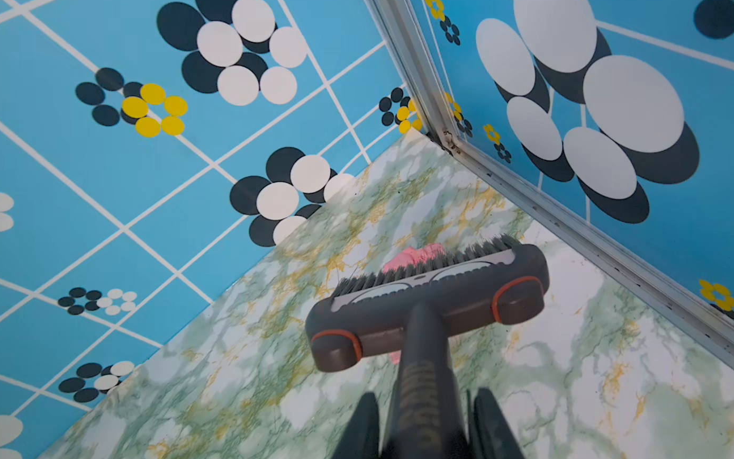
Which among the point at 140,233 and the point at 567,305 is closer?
the point at 567,305

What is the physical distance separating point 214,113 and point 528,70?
1.119ft

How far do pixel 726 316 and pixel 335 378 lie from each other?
14.63 inches

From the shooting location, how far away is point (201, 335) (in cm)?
53.1

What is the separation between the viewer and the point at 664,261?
0.303 meters

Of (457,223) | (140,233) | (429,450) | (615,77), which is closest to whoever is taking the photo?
(429,450)

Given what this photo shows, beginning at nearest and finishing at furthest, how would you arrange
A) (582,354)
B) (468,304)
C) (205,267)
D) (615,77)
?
(468,304)
(615,77)
(582,354)
(205,267)

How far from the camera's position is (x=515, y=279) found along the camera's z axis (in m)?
0.153

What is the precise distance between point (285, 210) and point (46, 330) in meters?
0.292

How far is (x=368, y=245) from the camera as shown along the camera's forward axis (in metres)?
0.464

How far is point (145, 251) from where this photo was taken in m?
0.481

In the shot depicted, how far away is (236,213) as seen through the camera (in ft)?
1.650

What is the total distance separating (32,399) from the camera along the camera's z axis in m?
0.522

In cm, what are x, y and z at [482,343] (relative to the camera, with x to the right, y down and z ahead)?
(11.1, 10.1, 33.0)

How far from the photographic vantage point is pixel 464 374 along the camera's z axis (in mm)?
325

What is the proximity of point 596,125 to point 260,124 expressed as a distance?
1.210ft

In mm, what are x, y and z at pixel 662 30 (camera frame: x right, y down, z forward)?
(173, -110, 180)

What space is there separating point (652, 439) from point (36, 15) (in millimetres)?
574

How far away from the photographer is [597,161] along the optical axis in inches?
11.77

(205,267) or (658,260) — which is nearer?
(658,260)

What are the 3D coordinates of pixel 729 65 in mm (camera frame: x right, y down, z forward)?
(195, -83, 160)

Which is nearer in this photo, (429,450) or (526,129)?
(429,450)

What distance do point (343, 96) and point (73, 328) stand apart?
0.423 m
